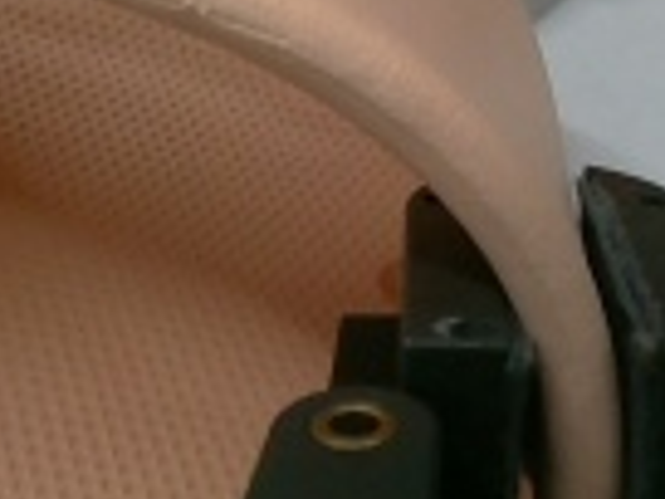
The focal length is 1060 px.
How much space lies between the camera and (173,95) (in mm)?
165

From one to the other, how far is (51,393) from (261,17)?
0.08m

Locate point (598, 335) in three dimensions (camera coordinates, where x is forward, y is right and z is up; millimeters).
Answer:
(80, 20, -6)

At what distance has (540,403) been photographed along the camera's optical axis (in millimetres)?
79

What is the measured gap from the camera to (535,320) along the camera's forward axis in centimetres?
7.8

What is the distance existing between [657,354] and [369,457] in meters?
0.02

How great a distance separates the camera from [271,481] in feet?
0.22

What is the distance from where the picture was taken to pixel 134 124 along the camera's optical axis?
6.53 inches

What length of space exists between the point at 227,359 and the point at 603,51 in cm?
12.6

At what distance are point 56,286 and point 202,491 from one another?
4.5cm

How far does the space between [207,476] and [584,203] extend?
5.9 centimetres

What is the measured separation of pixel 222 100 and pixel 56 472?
62 millimetres

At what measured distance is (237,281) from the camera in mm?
166

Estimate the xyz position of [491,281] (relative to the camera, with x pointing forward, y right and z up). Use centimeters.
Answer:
(8.2, 1.2, -0.2)

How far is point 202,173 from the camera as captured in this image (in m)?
0.17

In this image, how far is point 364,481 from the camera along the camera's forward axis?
0.07 metres

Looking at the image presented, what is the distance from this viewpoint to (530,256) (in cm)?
7.7

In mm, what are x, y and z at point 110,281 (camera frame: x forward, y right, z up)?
(161, -32, -4)
